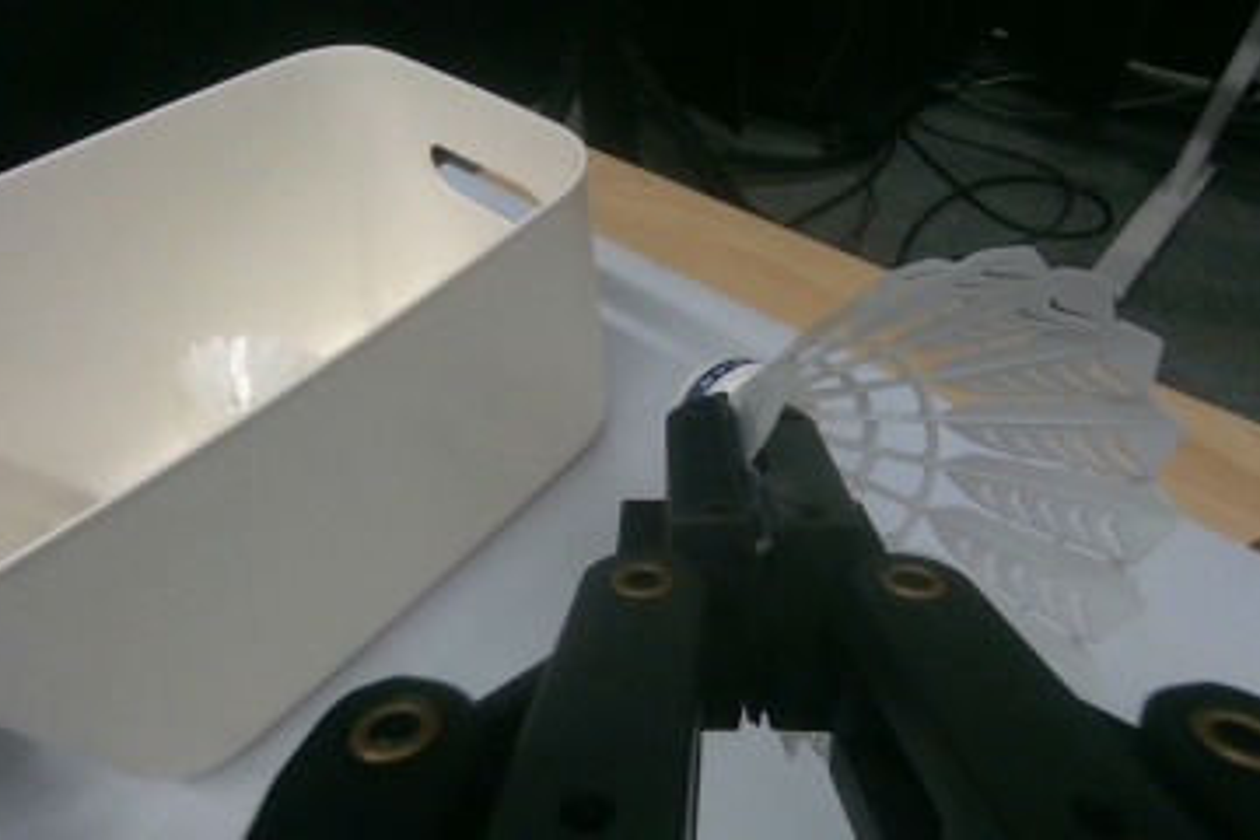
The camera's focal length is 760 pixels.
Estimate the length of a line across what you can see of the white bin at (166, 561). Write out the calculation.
Actual size ≈ 27.2 cm
Opposite edges: (260, 71), (260, 729)
Size in pixels = 729 - 71 = 658 px
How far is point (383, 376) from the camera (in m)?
0.231
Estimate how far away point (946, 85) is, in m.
1.749
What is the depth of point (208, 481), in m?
0.201
